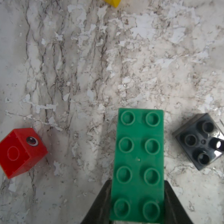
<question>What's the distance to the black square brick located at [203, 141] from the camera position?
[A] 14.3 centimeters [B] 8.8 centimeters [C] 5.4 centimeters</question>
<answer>[B]</answer>
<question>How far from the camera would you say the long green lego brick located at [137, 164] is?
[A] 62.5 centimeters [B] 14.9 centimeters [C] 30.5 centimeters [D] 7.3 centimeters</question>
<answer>[D]</answer>
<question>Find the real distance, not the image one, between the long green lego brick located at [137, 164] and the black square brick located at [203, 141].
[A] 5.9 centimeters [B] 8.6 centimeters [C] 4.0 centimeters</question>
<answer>[A]</answer>
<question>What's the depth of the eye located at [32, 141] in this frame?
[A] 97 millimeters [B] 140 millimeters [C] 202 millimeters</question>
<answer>[B]</answer>
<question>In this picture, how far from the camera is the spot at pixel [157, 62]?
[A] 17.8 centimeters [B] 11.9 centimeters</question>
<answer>[B]</answer>
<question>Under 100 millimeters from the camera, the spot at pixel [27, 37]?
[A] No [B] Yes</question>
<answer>[A]</answer>
